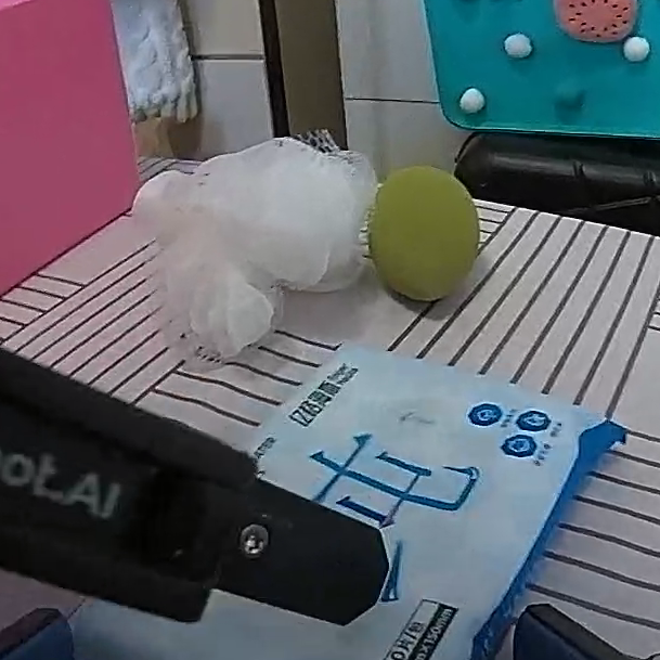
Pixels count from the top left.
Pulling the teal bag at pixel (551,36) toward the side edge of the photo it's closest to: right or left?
right
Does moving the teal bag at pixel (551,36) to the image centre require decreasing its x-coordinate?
yes
